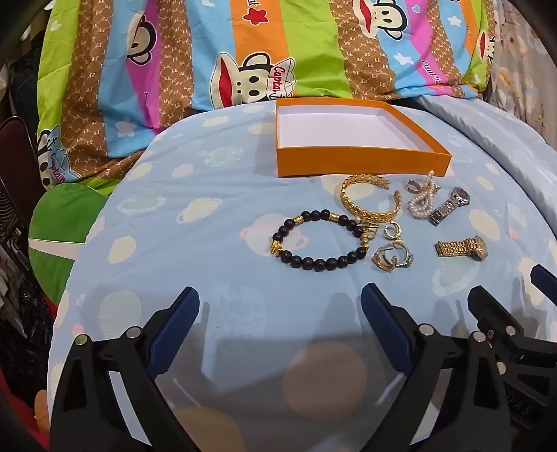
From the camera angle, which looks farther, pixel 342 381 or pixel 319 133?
pixel 319 133

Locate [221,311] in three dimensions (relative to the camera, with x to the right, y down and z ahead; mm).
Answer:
(-37, 55, 128)

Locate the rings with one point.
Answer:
(392, 257)

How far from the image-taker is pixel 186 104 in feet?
1.398

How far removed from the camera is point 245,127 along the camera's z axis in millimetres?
321

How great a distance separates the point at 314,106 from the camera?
1.113ft

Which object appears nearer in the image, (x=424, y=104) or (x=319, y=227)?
(x=319, y=227)

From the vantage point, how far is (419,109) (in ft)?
1.455

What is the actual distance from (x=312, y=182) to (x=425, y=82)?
1.948 feet

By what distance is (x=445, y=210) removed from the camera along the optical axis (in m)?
0.159

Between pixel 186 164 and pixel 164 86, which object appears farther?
pixel 164 86

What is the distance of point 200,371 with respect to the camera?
0.329 feet

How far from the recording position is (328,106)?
1.108 ft

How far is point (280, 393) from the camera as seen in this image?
0.300ft

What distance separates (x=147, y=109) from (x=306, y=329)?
2.052 ft

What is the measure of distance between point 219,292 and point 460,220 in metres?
0.229

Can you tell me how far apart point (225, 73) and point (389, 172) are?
435 mm

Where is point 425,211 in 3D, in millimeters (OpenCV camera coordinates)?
(133, -13, 161)
